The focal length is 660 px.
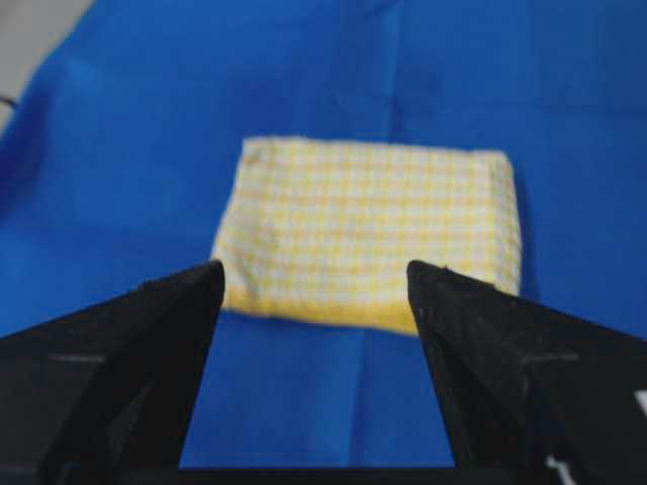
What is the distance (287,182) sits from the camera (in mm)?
428

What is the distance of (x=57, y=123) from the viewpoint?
0.492 m

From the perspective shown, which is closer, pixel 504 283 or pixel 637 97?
pixel 504 283

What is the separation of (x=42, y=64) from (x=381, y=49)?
27.3 centimetres

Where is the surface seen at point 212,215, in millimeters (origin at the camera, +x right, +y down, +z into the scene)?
(-70, -24, 432)

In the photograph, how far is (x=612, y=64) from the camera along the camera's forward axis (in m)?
0.507

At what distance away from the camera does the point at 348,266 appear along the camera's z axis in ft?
1.282

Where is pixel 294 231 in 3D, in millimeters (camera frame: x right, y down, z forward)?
(-15, -12, 407)

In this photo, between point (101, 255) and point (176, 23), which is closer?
point (101, 255)

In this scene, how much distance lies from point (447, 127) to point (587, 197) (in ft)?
0.358

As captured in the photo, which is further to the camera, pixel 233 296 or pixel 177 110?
pixel 177 110

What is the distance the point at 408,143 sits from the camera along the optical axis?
46.7 centimetres

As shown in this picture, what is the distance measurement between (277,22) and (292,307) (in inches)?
11.01

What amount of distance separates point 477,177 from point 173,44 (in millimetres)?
282

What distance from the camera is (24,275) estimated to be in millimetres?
414

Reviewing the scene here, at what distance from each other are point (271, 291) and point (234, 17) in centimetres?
28.2

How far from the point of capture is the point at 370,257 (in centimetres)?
39.2

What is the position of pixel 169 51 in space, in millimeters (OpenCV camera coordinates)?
(-122, -164, 535)

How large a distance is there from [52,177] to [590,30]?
43.2cm

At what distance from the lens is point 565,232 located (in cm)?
41.5

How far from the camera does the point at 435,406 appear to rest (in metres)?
0.348
